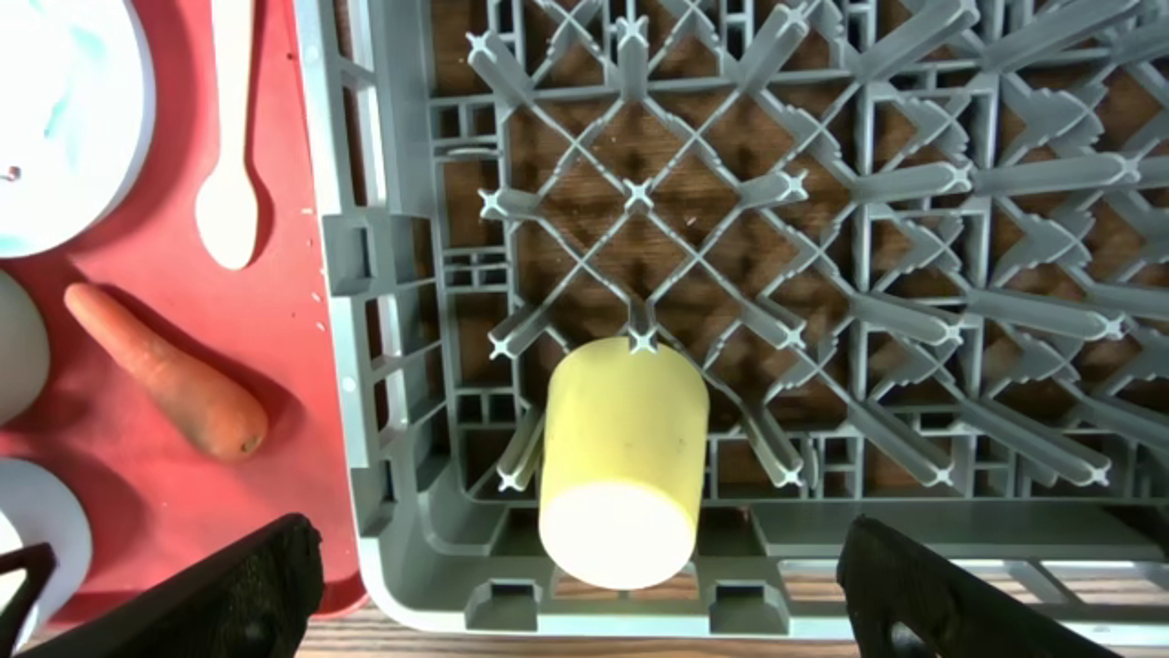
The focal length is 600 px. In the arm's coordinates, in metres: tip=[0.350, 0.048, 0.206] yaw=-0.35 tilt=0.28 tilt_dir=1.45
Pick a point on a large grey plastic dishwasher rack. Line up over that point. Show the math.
Large grey plastic dishwasher rack: pixel (344, 329)
Where the gripper would land: (604, 358)
Gap right in the image ~ -0.093 m
Gap up in the image ~ 0.016 m
Image right, in the arm's axes = (cos(yaw), sin(yaw)) = (cos(-0.35), sin(-0.35)) = (0.939, -0.343)
Image up, in the arm's axes = (-sin(yaw), cos(yaw)) = (0.343, 0.939)
Move = gap right * image right + gap up * image up = -0.093 * (0.939, -0.343) + 0.016 * (0.343, 0.939) = (-0.082, 0.047) m
Target = tip + move = (0.350, 0.048) + (-0.082, 0.047) = (0.268, 0.095) m
Distance to move = sqrt((-0.082)**2 + 0.047**2) = 0.095 m
Lined up before the move (within 0.02 m)? 0.095 >= 0.02, so no
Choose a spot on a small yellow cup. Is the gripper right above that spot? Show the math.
Small yellow cup: pixel (621, 456)
Where the gripper would land: (604, 358)
Gap right in the image ~ 0.008 m
Gap up in the image ~ -0.027 m
Image right, in the arm's axes = (cos(yaw), sin(yaw)) = (cos(-0.35), sin(-0.35)) = (0.939, -0.343)
Image up, in the arm's axes = (-sin(yaw), cos(yaw)) = (0.343, 0.939)
Move = gap right * image right + gap up * image up = 0.008 * (0.939, -0.343) + (-0.027) * (0.343, 0.939) = (-0.002, -0.028) m
Target = tip + move = (0.350, 0.048) + (-0.002, -0.028) = (0.348, 0.020) m
Distance to move = sqrt((-0.002)**2 + (-0.028)**2) = 0.028 m
Lined up (within 0.02 m)? 0.028 >= 0.02, so no
